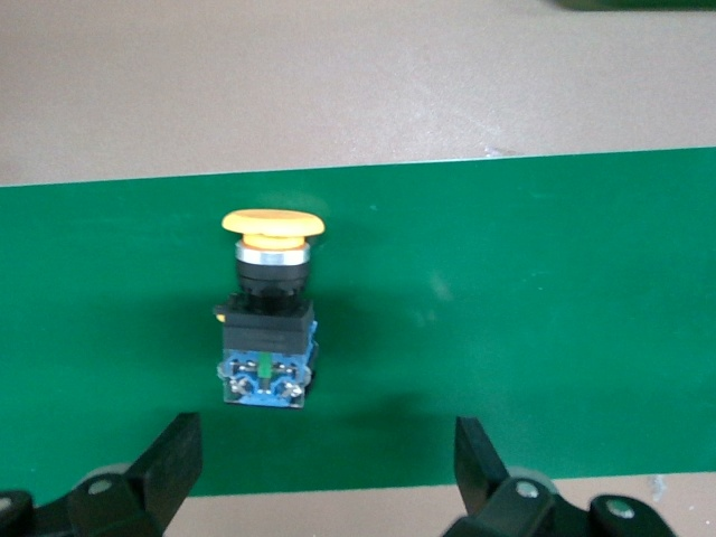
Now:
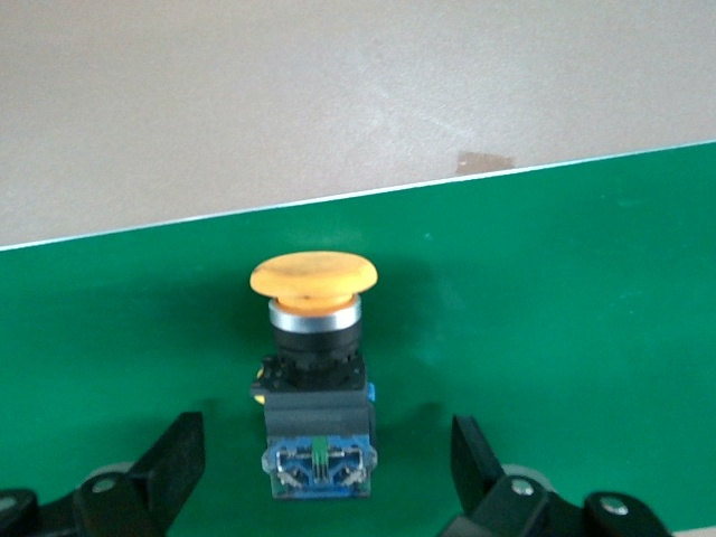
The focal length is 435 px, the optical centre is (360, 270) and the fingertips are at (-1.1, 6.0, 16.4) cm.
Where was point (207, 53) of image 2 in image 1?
[282, 43]
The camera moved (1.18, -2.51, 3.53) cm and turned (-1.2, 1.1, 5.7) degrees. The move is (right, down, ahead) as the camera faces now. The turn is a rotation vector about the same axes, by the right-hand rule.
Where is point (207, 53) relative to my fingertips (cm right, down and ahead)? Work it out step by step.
In image 1: (282, 43)
Lens distortion: small
Without the rotation = (282, 43) rotated by (1.2, -1.1, -5.7) degrees = (249, 40)
Disparity in x = 249 - 207 = 42 px
Pixels from centre = 249 - 360 = -111 px
Depth = (focal length * move right - pixels from centre * move ahead) / disparity = (435 * 1.18 - (-111) * 3.53) / 42 = (513.3 - (-391.83)) / 42 = 905.13 / 42 = 21.6 cm
Right of the camera ≈ -7.7 cm
Down from the camera ≈ -11.0 cm
Offset = (right, down, depth) - fingertips = (-7.7, -11.0, 21.6) - (-1.1, 6.0, 16.4) = (-6.6, -17.0, 5.2) cm
Between the fingers? no
